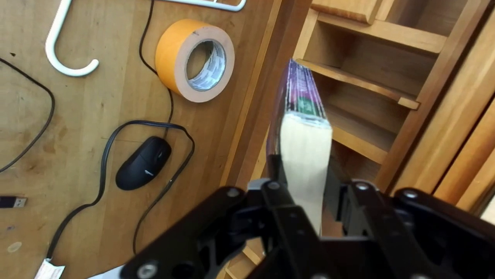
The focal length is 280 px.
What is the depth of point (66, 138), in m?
0.380
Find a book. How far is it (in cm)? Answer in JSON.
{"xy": [299, 133], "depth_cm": 16.2}
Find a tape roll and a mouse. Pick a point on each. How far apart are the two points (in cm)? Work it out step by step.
Tape roll: pixel (190, 32), depth ≈ 39.0 cm
Mouse: pixel (141, 167), depth ≈ 46.1 cm
Difference across the image ≈ 21.3 cm
Depth difference = 46.1 - 39.0 = 7.1 cm
Straight-line distance = √(difference across the image² + depth difference²) = √(21.3² + 7.1²) = 22.5 cm
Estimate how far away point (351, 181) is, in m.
0.134
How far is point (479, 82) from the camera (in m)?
0.240
